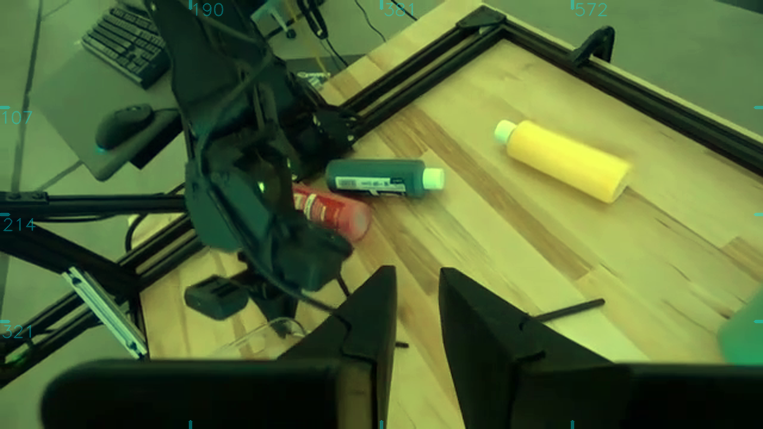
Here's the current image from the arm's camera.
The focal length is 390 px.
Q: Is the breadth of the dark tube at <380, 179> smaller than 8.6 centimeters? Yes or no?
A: Yes
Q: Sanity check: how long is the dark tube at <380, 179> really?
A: 16.5 centimeters
